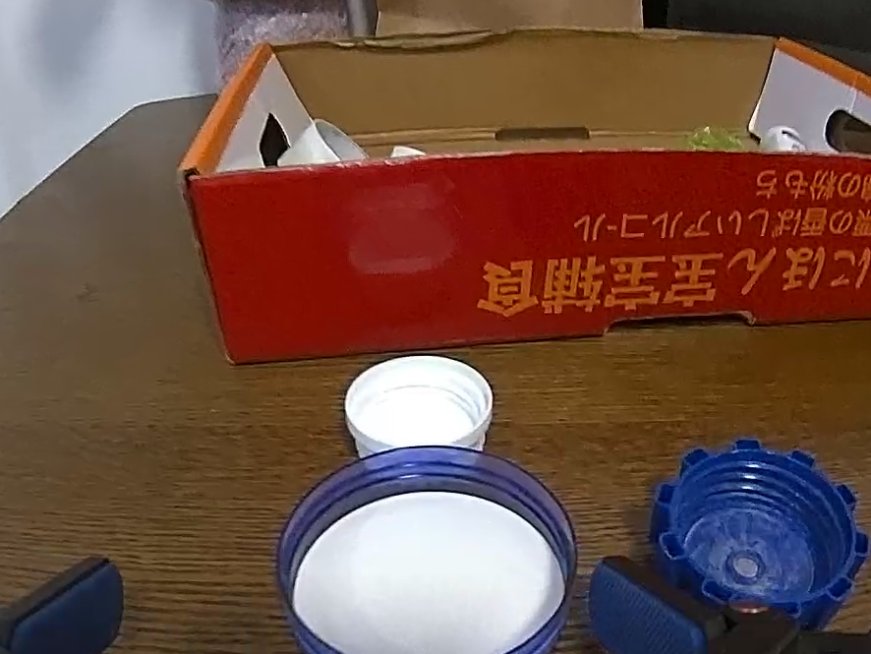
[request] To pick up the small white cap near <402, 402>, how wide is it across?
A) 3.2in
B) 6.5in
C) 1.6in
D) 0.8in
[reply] C
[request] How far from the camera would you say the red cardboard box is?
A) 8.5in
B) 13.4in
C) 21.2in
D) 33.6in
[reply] A
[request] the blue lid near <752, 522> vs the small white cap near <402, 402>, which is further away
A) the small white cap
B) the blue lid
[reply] A
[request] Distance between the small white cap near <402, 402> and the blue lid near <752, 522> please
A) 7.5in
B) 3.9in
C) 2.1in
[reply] B
